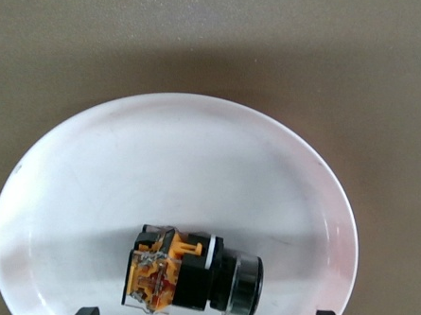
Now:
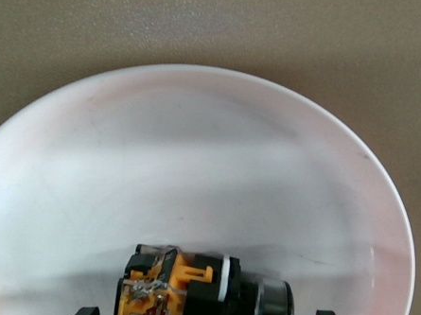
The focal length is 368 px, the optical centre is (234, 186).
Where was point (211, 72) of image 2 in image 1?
[204, 99]
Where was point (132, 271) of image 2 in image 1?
[140, 245]
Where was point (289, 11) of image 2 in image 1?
[266, 50]
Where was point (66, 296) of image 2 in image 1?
[86, 263]
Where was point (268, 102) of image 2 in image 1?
[247, 121]
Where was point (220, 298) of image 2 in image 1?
[207, 266]
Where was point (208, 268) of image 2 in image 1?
[198, 244]
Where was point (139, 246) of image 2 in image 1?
[145, 226]
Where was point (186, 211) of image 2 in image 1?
[183, 200]
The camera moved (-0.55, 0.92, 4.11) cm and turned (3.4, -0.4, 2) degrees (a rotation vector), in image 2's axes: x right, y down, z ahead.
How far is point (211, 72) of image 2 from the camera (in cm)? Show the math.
Match in image 1: (204, 99)
Lens distortion: small
Corrected for the turn = (204, 99) rotated by (-3.4, 0.4, -2) degrees = (204, 123)
Disparity in y = 123 − 72 = 51 px
Pixels from centre = 123 − 186 = -63 px
Depth = (focal length × move down − pixels from centre × move ahead) ÷ disparity = (368 × 0.92 − (-63) × 4.11) ÷ 51 = (338.56 − (-258.93)) ÷ 51 = 597.49 ÷ 51 = 11.7 cm
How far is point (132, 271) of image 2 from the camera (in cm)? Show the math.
Match in image 1: (140, 245)
Lens distortion: small
Corrected for the turn = (140, 245) rotated by (-3.4, 0.4, -2) degrees = (144, 271)
Disparity in x = 144 − 132 = 12 px
Pixels from centre = 144 − 234 = -90 px
Depth = (focal length × move right − pixels from centre × move ahead) ÷ disparity = (368 × (-0.55) − (-90) × 4.11) ÷ 12 = (-202.4 − (-369.9)) ÷ 12 = 167.5 ÷ 12 = 14.0 cm
